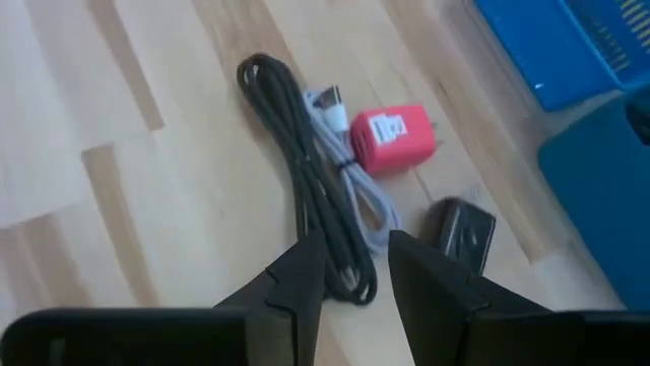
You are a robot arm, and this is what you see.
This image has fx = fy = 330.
| the surface at (396, 278)/the surface at (248, 300) closer to camera | The surface at (248, 300). |
| depth margin the surface at (508, 261) over the surface at (100, 59) | 2.8 cm. |
| 3D dist the surface at (396, 278) to the surface at (508, 261) | 15.7 cm. |
| camera depth of the surface at (597, 85) | 21.3 cm. |
| the surface at (546, 27) distance from lens | 22.8 cm. |
| the surface at (438, 184) z distance from camera | 22.0 cm. |
